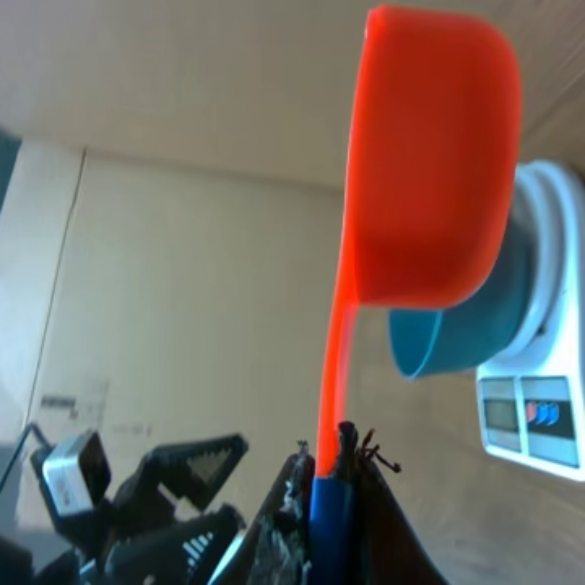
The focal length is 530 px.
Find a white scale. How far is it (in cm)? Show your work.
Pixel: (540, 408)
Endpoints: (530, 163), (543, 470)
Span in the image = sqrt((543 - 530)^2 + (470 - 163)^2) = 307 px
Real span ≈ 21.1 cm
Distance = focal length * real span / span in the image = 530 * 21.1 / 307 = 36.4 cm
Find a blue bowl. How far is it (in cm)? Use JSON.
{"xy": [446, 340], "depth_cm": 33.0}
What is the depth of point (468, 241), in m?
0.092
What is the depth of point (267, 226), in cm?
115.3
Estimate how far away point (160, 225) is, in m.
1.133
